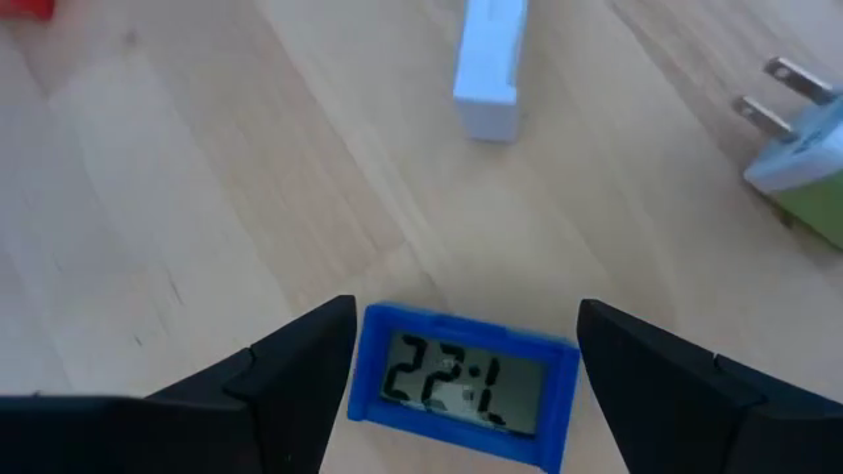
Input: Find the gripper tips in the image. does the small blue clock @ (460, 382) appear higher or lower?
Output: Lower.
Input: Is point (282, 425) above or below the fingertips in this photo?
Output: Below.
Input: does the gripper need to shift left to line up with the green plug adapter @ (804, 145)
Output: No.
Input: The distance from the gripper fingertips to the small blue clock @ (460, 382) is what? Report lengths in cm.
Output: 2.8 cm.
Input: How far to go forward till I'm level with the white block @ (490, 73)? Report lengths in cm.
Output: 1.9 cm.
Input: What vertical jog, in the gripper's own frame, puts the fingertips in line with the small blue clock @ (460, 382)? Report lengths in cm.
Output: 2.7 cm down.
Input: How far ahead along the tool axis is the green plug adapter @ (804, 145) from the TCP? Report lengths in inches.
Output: 0.3 in.
